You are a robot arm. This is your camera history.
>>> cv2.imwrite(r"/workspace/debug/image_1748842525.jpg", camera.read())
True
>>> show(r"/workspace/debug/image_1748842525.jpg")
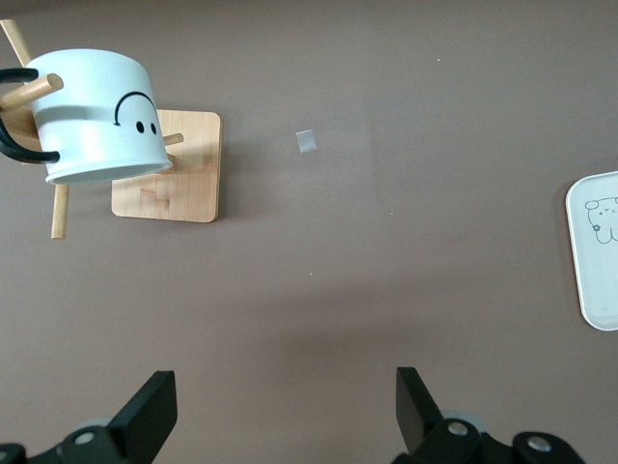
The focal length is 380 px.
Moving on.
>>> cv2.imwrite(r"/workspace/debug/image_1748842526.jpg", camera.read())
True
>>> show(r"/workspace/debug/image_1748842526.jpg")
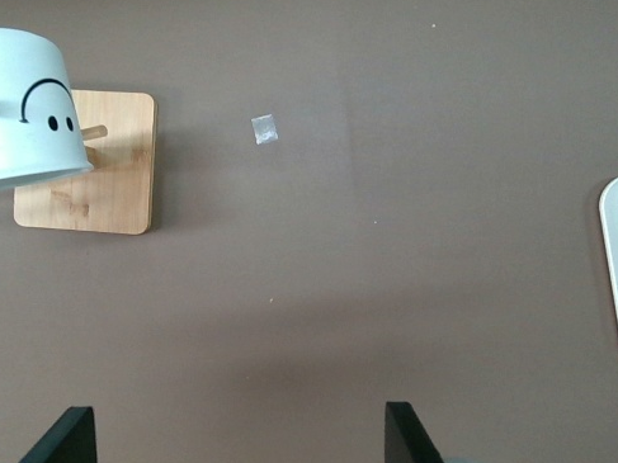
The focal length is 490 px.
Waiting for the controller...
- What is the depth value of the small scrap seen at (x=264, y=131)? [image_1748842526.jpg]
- 55.3 cm.
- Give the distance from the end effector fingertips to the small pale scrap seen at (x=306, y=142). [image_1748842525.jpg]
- 42.5 cm.
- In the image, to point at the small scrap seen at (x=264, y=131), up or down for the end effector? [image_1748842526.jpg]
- Up.
